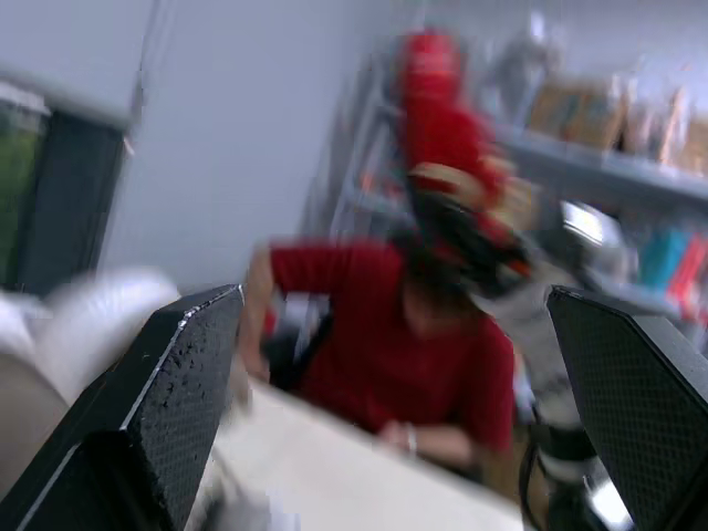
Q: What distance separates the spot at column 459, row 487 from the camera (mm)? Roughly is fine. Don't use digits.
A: seven hundred forty-five millimetres
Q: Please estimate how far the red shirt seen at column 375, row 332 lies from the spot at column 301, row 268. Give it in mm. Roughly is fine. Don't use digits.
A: two hundred thirty-six millimetres
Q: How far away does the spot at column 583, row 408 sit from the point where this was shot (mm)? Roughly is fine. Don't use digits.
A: eighty-eight millimetres
